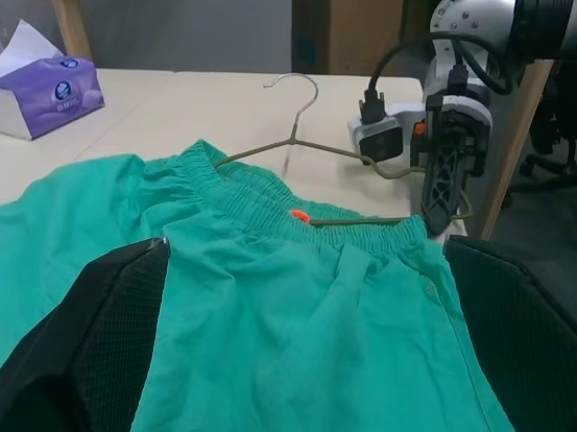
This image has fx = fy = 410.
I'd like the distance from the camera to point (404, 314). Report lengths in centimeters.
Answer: 22.8 centimeters
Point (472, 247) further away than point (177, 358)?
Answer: no
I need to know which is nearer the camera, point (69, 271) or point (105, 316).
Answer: point (105, 316)
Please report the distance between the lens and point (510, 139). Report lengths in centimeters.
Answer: 78.5 centimeters
